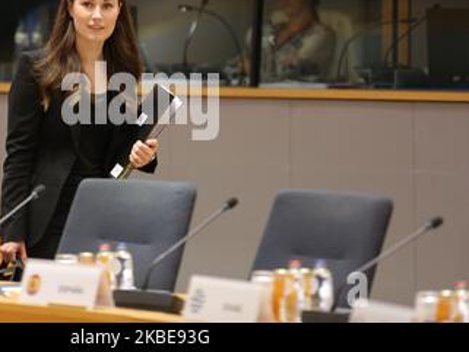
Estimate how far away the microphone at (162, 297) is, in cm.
719.9
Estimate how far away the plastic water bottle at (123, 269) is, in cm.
800.8
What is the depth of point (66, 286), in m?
7.055
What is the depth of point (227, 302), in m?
6.477
